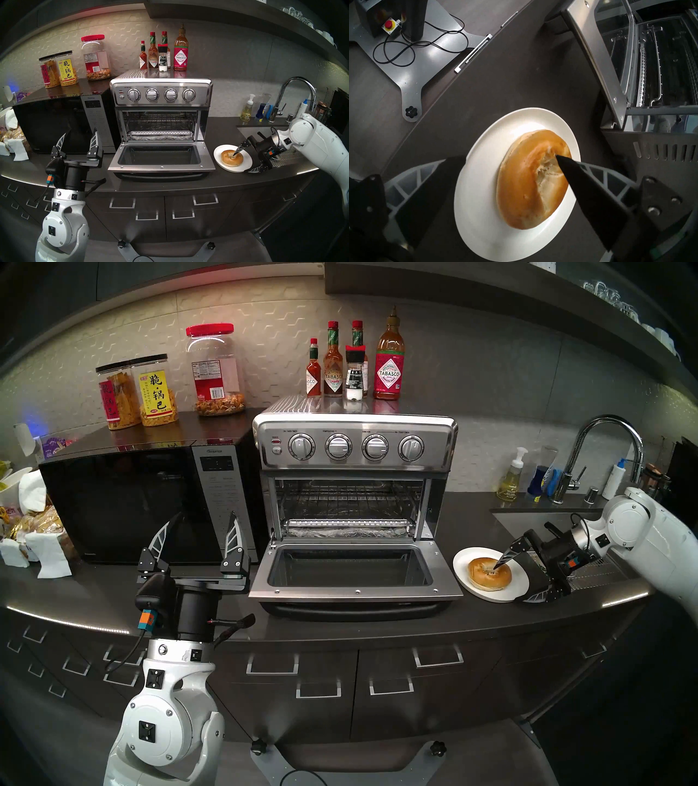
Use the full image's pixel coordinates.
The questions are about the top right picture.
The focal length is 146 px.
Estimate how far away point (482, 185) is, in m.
0.141
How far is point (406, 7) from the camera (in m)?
0.497
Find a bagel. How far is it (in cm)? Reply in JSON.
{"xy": [525, 182], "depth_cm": 12.8}
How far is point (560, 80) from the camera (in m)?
0.219
